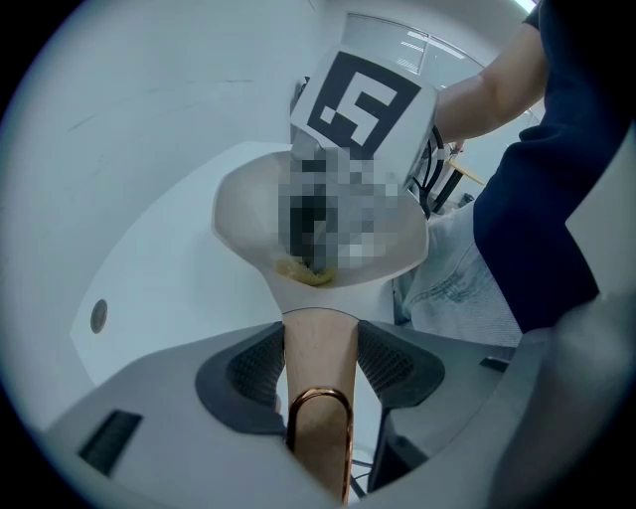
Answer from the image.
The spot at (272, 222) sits 272 mm from the camera.
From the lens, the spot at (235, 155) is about 496 mm away.
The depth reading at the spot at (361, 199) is 116 mm.
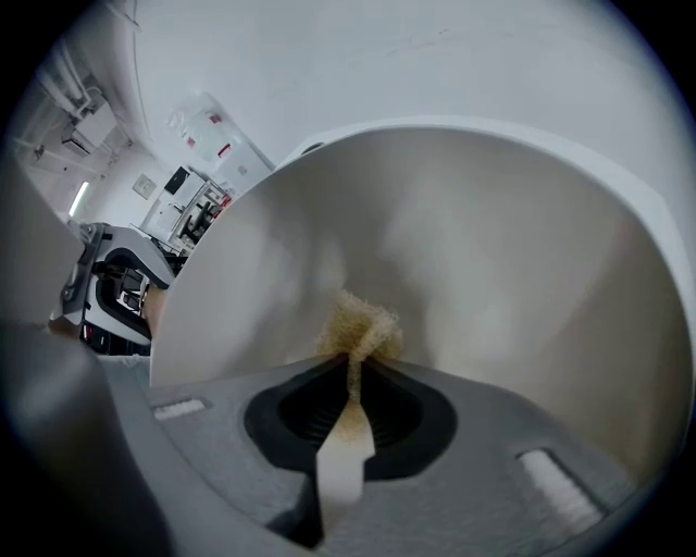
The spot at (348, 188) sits 101 mm from the camera.
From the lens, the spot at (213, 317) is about 125 mm away.
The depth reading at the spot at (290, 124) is 625 mm.
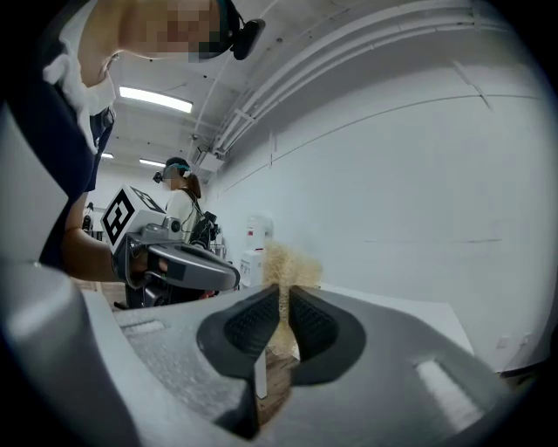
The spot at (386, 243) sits 857 mm from the camera.
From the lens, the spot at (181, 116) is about 2101 mm away.
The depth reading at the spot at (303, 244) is 1416 mm.
